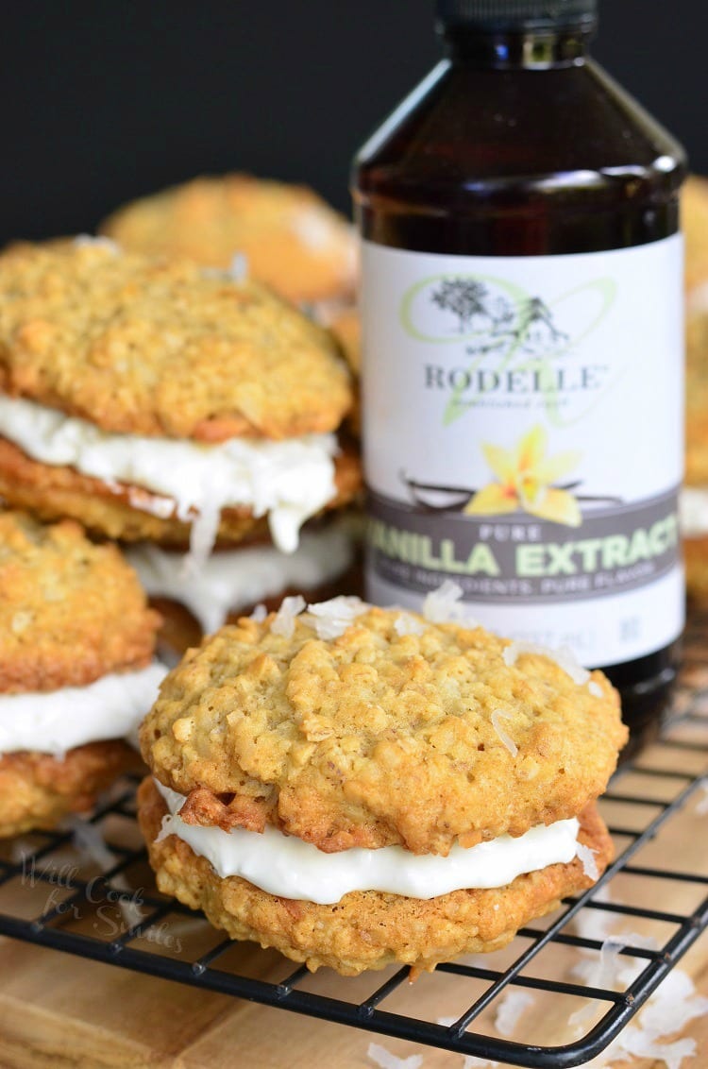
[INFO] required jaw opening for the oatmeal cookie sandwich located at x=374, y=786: 7 cm
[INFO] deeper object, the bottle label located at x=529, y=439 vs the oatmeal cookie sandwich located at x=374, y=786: The bottle label
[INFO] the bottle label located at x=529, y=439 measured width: 6 cm
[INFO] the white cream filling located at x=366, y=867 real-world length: 7 cm
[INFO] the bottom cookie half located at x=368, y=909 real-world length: 7 cm
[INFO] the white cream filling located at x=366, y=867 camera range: 37 cm
